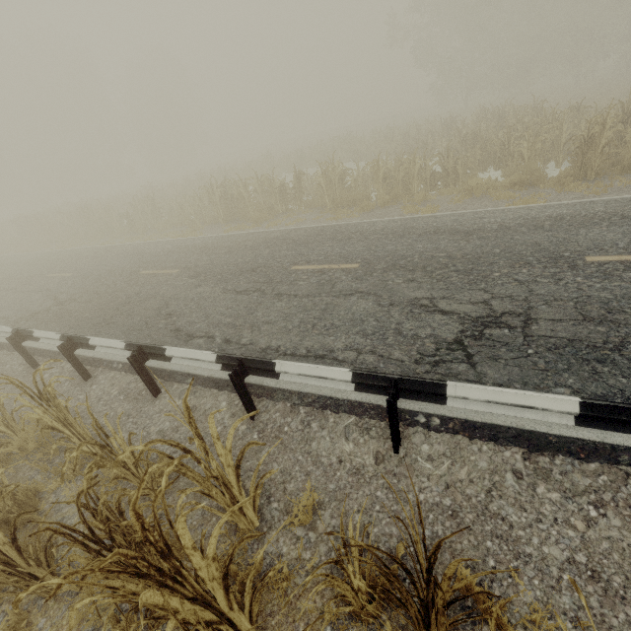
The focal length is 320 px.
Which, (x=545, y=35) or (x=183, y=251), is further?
(x=545, y=35)

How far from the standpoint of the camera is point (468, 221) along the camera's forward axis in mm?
8180

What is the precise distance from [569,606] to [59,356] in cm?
915

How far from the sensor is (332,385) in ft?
12.3

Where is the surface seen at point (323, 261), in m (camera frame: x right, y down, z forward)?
(0.21, -1.34, 7.88)

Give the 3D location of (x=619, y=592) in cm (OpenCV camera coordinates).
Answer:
(221, 201, 229)

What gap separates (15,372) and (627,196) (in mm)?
14820

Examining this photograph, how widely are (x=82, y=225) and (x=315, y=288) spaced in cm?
2423

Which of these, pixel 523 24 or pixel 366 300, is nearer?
pixel 366 300

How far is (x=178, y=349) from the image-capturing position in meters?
4.61

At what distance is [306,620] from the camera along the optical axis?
100 inches

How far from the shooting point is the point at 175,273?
966 centimetres

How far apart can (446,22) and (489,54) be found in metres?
5.44

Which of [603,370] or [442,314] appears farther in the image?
[442,314]

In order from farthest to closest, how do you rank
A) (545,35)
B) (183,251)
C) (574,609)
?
(545,35) → (183,251) → (574,609)

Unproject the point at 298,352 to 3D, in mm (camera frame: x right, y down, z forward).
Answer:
(-283, 606, 5168)

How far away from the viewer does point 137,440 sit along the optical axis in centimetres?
460

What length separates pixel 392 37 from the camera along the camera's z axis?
103 feet

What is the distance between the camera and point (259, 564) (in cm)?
286

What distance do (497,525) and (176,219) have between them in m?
18.2

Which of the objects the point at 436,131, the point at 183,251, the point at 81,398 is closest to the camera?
the point at 81,398
